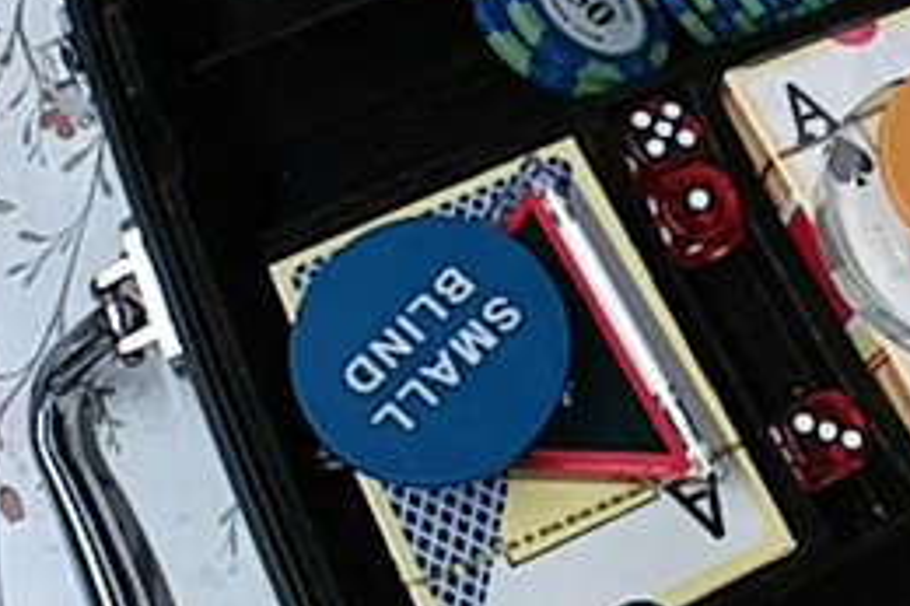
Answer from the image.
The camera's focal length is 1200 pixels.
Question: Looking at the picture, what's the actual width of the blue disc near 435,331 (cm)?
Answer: Roughly 4.7 centimetres.

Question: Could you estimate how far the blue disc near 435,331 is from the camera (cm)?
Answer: It's roughly 20.2 centimetres from the lens.

